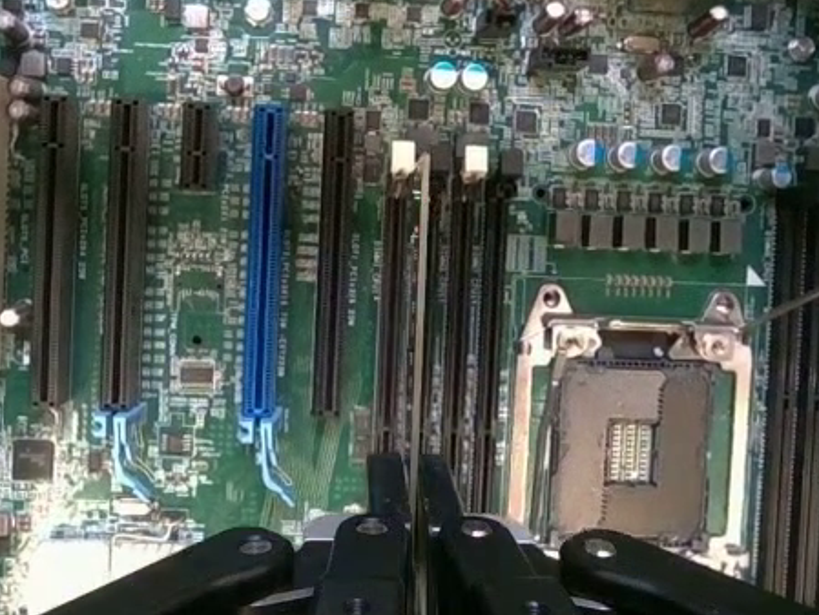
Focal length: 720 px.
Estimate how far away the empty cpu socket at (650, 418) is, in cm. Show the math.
True size ≈ 7.6 cm
Opposite edges: (513, 413), (748, 423)
Apparent size = √((748 − 513)² + (423 − 413)²) = 235 px
Distance from the camera = focal length × true size / apparent size = 720 × 7.6 / 235 = 23.3 cm
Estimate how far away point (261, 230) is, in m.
0.21
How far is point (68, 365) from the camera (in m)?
0.21
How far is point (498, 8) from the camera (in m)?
0.20
